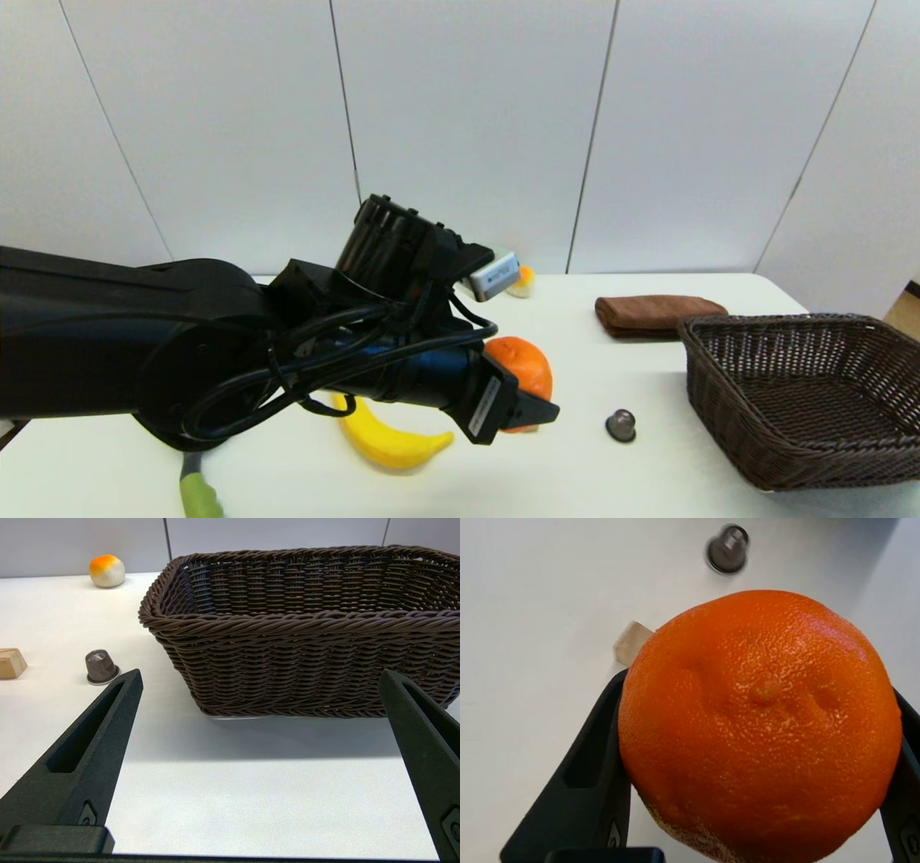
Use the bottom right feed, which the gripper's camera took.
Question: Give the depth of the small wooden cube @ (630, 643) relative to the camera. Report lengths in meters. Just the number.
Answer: 0.240

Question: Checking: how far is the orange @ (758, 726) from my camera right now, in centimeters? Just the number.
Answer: 6.6

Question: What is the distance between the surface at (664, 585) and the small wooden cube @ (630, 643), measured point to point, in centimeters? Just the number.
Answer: 6.9

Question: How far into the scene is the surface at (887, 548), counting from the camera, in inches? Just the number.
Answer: 12.8

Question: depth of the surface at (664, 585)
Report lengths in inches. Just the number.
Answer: 11.1

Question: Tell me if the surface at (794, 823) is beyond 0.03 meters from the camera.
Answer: Yes.

